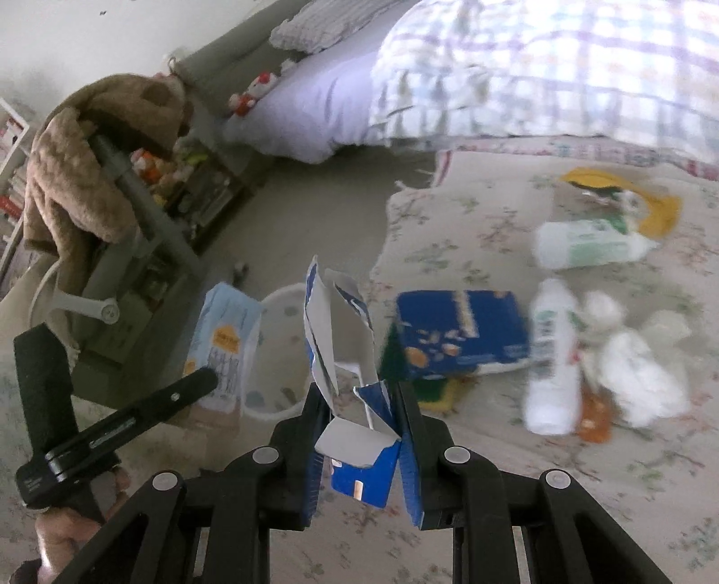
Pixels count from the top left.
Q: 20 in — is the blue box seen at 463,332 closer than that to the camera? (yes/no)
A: Yes
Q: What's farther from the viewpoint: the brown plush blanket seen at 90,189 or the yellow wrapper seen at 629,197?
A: The brown plush blanket
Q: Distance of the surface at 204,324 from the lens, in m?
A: ~0.264 m
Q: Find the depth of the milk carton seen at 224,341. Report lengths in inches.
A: ~10.4 in
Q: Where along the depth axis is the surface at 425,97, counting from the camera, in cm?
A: ~40.1 cm
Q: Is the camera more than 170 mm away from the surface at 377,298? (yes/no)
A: Yes
